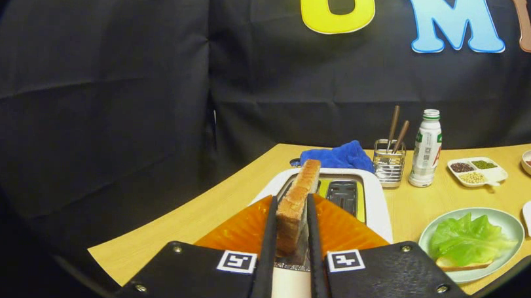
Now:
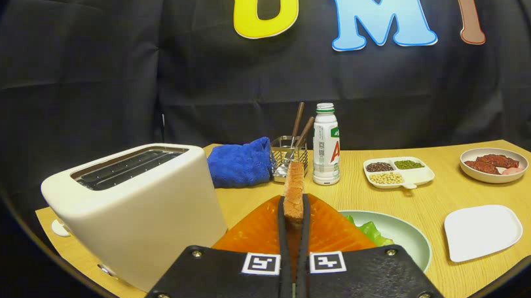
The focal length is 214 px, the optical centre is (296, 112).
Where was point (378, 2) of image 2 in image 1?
[452, 6]
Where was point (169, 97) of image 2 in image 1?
[224, 93]
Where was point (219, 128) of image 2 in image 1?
[288, 127]
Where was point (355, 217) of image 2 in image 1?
[472, 213]
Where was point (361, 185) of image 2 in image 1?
[452, 185]
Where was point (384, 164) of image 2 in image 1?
[463, 164]
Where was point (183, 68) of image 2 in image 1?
[242, 63]
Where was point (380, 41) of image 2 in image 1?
[457, 45]
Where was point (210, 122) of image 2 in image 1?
[276, 121]
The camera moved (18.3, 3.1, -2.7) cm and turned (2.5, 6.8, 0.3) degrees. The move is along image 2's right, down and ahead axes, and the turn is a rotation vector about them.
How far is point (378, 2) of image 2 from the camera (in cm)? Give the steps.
In image 1: (452, 6)
Lens distortion: too large to triangulate
Depth ~ 59.4 cm
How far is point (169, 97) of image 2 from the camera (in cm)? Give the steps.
In image 1: (224, 93)
Lens distortion: too large to triangulate
Depth ~ 89.1 cm
